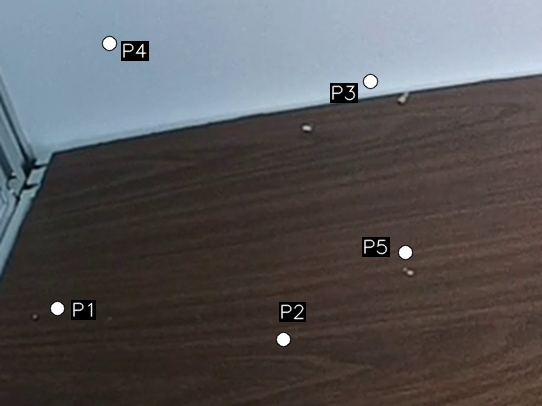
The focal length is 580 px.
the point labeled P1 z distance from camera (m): 0.300
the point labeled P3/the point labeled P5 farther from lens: point labeled P3
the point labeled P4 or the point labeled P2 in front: point labeled P2
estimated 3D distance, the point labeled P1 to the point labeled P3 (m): 0.301
